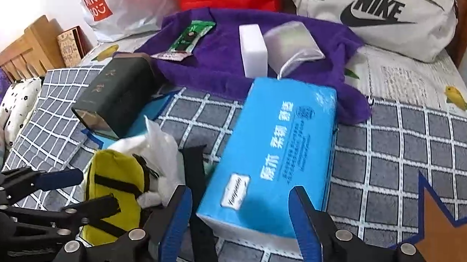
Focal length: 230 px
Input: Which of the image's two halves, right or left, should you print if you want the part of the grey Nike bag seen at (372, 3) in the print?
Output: right
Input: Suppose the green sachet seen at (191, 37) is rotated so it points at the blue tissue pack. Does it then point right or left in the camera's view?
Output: right
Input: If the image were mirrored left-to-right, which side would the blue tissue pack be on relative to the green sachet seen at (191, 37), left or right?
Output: left
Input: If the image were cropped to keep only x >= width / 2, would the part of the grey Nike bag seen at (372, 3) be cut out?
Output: no
